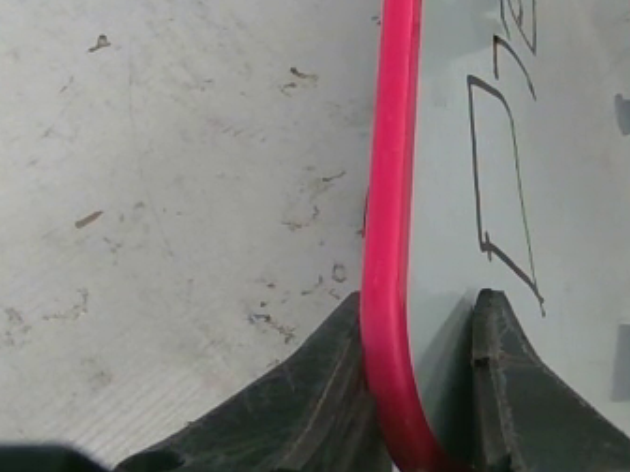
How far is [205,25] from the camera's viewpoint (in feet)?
1.387

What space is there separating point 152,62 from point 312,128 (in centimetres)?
8.2

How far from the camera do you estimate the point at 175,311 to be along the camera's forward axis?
0.364 meters

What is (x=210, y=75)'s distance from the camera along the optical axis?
16.21 inches

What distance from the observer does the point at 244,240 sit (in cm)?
38.2

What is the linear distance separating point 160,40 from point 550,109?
10.00 inches

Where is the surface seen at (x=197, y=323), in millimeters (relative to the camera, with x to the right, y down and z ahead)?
(-49, 37, 364)

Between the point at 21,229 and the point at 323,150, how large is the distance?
0.138m

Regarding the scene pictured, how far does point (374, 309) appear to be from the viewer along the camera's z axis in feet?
0.370

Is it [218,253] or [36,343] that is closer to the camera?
[36,343]

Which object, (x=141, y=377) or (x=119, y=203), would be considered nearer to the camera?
(x=141, y=377)

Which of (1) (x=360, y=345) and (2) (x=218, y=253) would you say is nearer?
(1) (x=360, y=345)

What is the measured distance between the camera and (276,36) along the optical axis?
0.427m

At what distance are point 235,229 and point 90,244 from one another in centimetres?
6.1

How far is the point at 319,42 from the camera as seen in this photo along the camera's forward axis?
0.431 meters

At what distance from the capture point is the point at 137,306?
0.363 metres

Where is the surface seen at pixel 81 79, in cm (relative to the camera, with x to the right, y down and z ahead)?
(-10.7, -7.3, 40.0)

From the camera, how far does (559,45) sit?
0.765ft

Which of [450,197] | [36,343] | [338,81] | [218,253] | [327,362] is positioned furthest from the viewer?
[338,81]

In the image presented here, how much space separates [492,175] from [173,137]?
0.260 m

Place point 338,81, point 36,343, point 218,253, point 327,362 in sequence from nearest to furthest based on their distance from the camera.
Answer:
1. point 327,362
2. point 36,343
3. point 218,253
4. point 338,81

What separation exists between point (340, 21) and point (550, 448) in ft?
1.269

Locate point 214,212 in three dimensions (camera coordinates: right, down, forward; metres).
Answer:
(-0.044, -0.011, 0.385)
